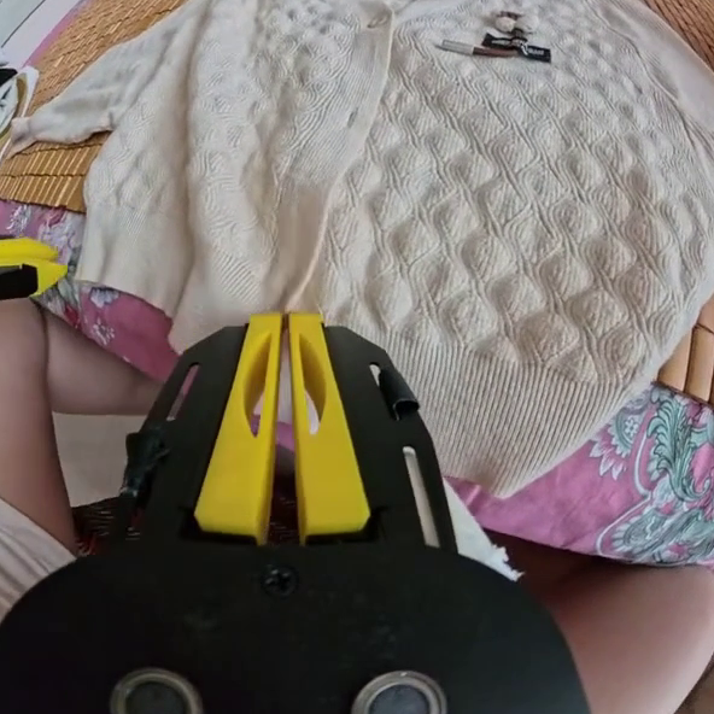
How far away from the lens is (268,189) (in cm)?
19.3

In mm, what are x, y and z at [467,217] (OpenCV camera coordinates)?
(63, -74, 175)

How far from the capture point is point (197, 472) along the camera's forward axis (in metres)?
0.064

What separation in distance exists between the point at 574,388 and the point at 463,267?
0.280 feet

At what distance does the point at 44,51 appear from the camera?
42.4cm

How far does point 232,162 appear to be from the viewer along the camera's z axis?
198 millimetres

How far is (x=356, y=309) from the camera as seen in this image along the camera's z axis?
0.179 m

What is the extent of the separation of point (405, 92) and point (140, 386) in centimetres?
51.7

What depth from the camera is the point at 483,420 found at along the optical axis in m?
0.170

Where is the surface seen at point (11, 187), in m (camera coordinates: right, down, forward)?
(-0.541, -0.263, 0.303)

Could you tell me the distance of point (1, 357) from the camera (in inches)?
9.33

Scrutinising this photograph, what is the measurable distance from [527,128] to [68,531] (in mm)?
509

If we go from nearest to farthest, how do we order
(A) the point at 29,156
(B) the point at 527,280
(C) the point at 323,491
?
(C) the point at 323,491 → (B) the point at 527,280 → (A) the point at 29,156

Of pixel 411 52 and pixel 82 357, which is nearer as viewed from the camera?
pixel 411 52

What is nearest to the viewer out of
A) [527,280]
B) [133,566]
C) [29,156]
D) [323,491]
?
[133,566]

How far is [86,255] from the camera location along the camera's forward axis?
0.221 meters

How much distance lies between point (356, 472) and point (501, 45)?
31.3 cm

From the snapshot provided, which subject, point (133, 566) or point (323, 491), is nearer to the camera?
point (133, 566)

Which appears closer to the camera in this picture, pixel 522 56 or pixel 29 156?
pixel 522 56

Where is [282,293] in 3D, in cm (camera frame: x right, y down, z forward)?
(-4.1, -3.5, 18.3)

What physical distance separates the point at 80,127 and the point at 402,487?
51.4 centimetres

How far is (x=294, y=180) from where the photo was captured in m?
0.191

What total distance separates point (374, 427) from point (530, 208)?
162 mm
